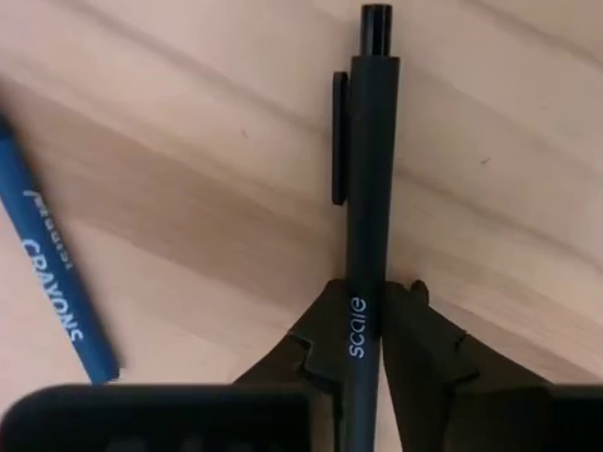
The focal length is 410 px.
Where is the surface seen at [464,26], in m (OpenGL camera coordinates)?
(0.034, 0.042, -0.083)

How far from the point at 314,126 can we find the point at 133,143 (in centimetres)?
4.5

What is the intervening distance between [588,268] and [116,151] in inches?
4.84

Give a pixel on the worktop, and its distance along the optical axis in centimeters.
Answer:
(584,188), 9.2 centimeters

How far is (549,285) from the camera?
0.334 feet

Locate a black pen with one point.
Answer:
[362, 176]

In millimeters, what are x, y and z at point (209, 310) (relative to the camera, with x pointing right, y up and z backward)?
(-26, -24, -120)

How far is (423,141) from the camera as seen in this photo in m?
0.093

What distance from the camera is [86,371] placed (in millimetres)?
123

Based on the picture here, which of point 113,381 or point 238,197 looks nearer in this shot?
point 238,197

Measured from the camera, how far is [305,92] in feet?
0.306

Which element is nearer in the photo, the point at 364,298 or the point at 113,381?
the point at 364,298

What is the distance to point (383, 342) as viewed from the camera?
3.82 inches

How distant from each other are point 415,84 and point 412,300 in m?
0.048

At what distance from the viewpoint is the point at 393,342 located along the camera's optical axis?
0.088 m

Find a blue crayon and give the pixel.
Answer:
(38, 239)

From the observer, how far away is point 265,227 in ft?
0.352

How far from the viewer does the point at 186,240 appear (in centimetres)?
11.2

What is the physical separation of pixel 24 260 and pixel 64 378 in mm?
43
